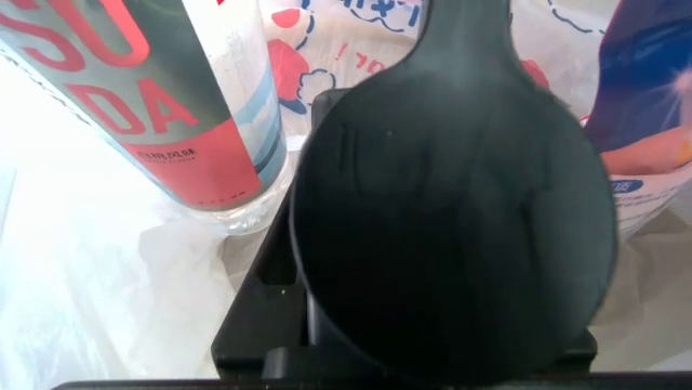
Checking: how far is the spot at pixel (346,61) from my camera right now? Answer: 223 millimetres.
Checking: how far is the spot at pixel (202,334) from my camera right now? Answer: 148 millimetres.
Checking: how far is the spot at pixel (302,34) from my camera right now? Answer: 223 millimetres.
Checking: how far is the spot at pixel (251,351) from my camera right now? Answer: 72 millimetres.
Checking: how far is the spot at pixel (380,24) from my camera right now? Answer: 216 millimetres.
Checking: how far is the spot at pixel (31,215) from my camera right now? Answer: 161 millimetres.
How far does the spot at pixel (123,104) lie from the point of view of this shot? Answer: 74 millimetres.
Any idea how far the spot at pixel (302,34) is from the spot at pixel (202,334)? Answer: 179 millimetres.
